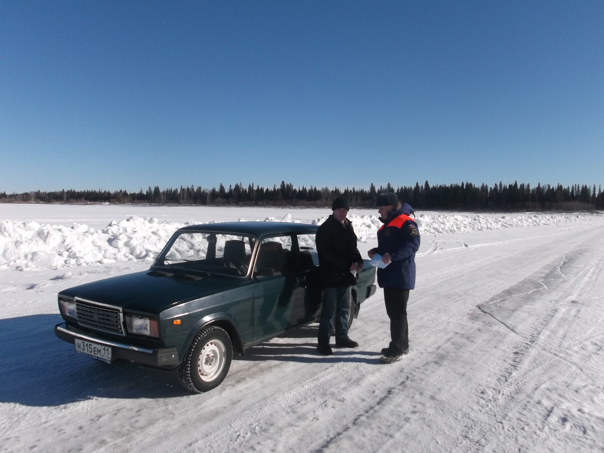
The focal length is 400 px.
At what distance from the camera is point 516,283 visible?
907cm

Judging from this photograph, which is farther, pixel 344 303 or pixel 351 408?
pixel 344 303

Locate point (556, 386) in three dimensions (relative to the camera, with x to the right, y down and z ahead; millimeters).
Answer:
(2570, 1614, 4008)

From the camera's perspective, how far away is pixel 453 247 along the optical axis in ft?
53.1

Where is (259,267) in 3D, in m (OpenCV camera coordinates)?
(-0.49, 0.47, 4.55)

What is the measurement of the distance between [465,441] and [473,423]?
0.97 ft

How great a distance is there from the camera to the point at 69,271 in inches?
348

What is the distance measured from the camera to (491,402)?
3715mm

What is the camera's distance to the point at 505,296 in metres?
7.89

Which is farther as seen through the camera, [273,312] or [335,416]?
[273,312]

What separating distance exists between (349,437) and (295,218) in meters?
25.0

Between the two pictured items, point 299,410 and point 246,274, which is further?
point 246,274

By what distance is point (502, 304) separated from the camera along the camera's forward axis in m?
7.25

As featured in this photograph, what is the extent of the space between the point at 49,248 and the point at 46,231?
0.87m

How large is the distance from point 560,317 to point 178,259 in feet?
19.5

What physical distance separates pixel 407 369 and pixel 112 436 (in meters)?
3.00

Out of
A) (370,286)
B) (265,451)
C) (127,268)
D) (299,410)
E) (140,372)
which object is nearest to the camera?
(265,451)

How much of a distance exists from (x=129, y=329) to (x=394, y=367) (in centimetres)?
288

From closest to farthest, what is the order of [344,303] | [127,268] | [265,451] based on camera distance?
[265,451] → [344,303] → [127,268]

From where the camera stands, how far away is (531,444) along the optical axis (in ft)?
10.0

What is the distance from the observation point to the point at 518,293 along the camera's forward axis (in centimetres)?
805

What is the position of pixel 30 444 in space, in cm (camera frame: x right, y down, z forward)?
(-205, 164, 299)

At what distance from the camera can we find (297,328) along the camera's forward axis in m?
5.12
